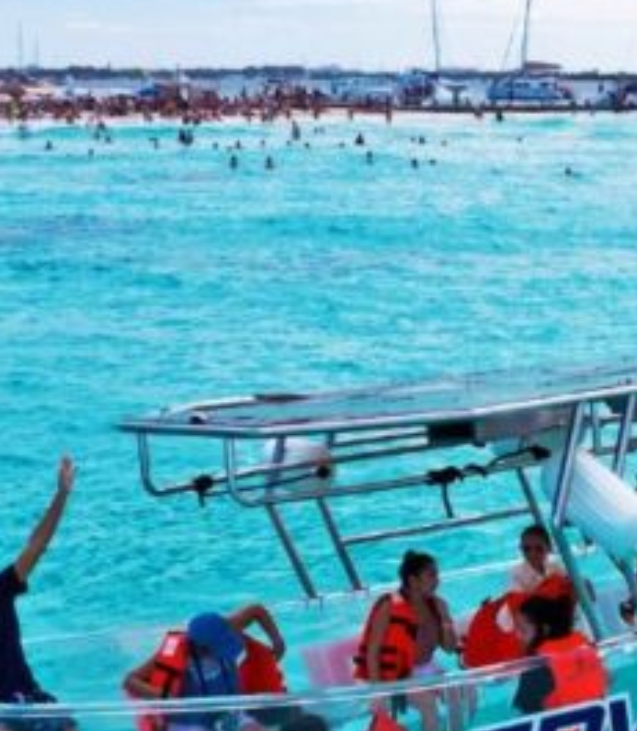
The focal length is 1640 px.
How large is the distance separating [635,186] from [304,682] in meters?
68.8

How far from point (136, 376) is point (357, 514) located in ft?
34.1

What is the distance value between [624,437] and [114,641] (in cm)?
334

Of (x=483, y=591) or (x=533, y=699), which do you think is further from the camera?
(x=483, y=591)

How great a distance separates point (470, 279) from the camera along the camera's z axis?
1668 inches

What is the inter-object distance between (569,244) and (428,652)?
4331 cm

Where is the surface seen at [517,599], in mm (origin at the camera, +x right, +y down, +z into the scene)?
(1117, 1317, 9131)

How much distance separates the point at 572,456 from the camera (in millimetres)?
8685

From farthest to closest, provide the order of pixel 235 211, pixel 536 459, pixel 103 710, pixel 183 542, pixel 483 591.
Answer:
pixel 235 211 > pixel 183 542 > pixel 483 591 > pixel 536 459 > pixel 103 710

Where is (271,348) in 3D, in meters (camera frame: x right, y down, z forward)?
(-0.89, -0.31, 31.36)

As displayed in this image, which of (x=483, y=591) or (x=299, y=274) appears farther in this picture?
(x=299, y=274)

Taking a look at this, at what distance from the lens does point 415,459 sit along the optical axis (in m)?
20.0

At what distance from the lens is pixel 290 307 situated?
37464 millimetres

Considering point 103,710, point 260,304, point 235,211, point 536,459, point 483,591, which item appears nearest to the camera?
point 103,710

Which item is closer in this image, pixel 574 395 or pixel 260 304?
pixel 574 395

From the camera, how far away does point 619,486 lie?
28.2ft

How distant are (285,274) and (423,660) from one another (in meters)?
35.2

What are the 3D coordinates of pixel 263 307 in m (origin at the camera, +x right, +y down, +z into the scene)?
(-1.26, -1.31, 37.53)

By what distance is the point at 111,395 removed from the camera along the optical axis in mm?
26964

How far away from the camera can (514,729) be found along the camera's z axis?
806 centimetres

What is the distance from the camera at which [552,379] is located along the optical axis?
9.66 metres

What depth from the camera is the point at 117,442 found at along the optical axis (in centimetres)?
2328

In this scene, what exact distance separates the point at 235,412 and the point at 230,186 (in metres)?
70.1
